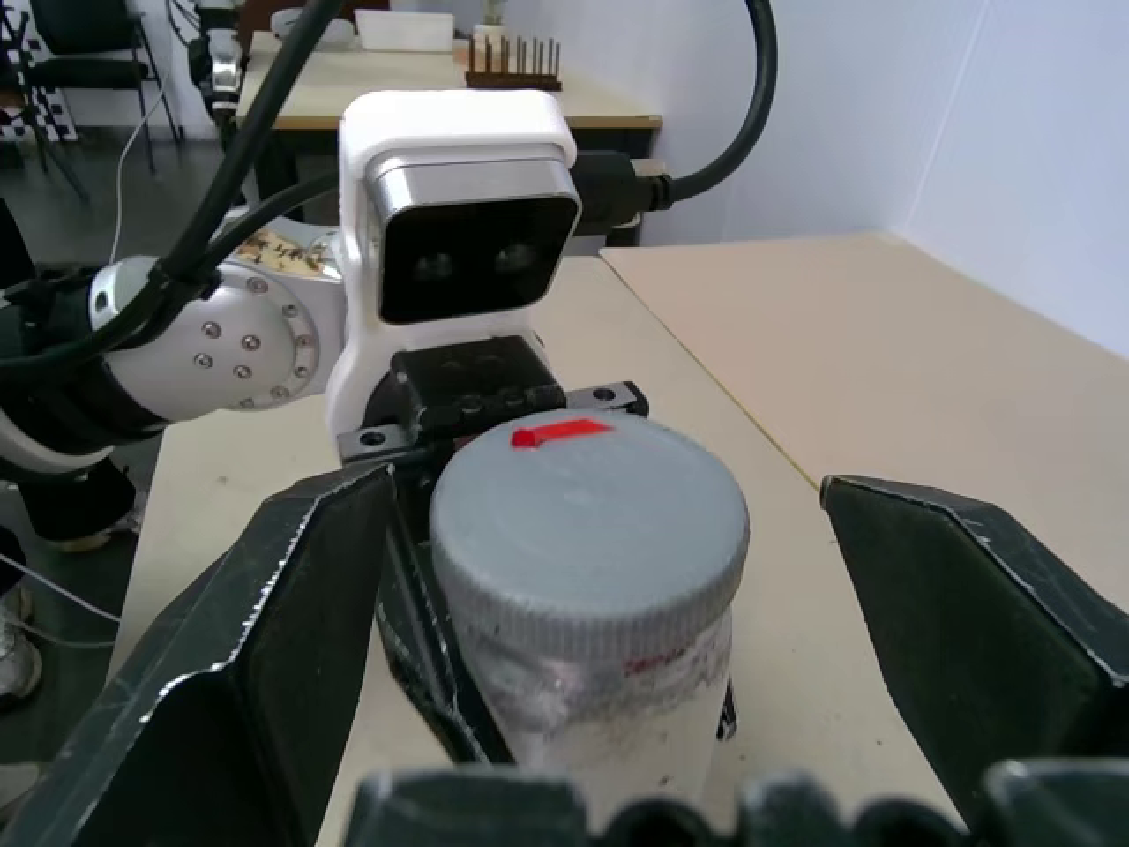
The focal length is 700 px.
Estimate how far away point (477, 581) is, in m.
0.091
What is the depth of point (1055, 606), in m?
0.063
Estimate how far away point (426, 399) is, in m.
0.151
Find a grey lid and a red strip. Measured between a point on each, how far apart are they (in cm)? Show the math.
Grey lid: pixel (593, 546), depth ≈ 9.4 cm
Red strip: pixel (526, 440), depth ≈ 11.5 cm
Difference across the image ≈ 1.7 cm
Depth difference = 11.5 − 9.4 = 2.1 cm
Straight-line distance = √(difference across the image² + depth difference²) = √(1.7² + 2.1²) = 2.7 cm
